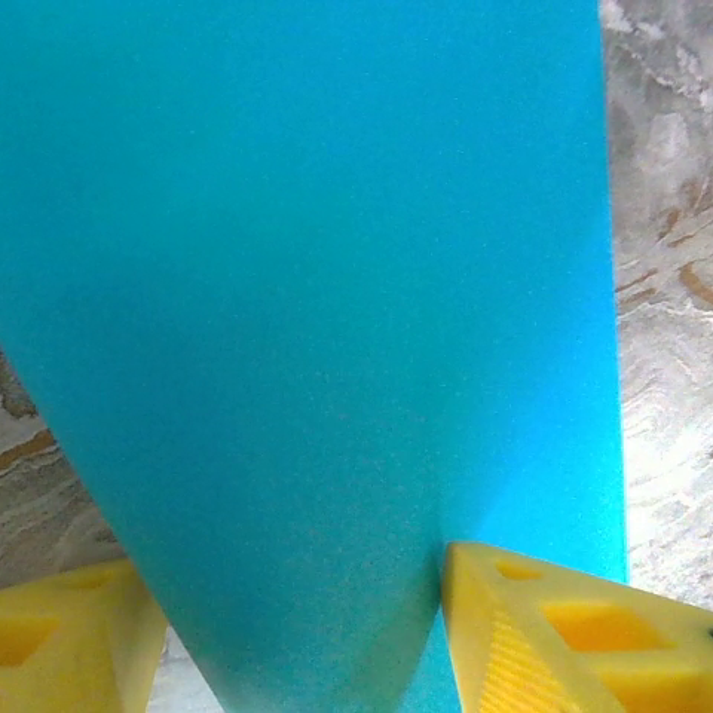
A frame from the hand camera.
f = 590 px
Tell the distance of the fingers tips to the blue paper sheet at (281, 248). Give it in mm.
52 millimetres
